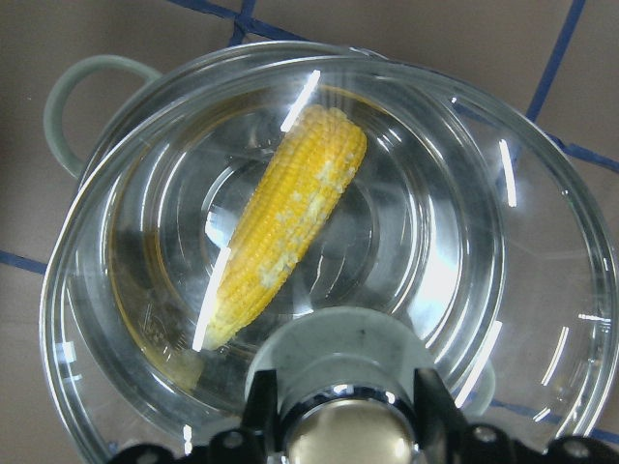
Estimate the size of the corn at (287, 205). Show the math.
Real size ≈ 15.3 cm
Endpoints: (204, 339), (345, 115)
Apparent size = √((345 − 204)² + (339 − 115)²) = 265 px
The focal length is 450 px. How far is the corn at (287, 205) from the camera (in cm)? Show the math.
Depth = focal length × real size ÷ apparent size = 450 × 15.3 ÷ 265 = 26.0 cm
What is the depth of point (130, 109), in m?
0.199
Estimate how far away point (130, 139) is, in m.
0.181
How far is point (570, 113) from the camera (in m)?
0.366
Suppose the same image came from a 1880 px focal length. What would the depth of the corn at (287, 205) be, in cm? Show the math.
Depth = focal length × real size ÷ apparent size = 1880 × 15.3 ÷ 265 = 108.5 cm
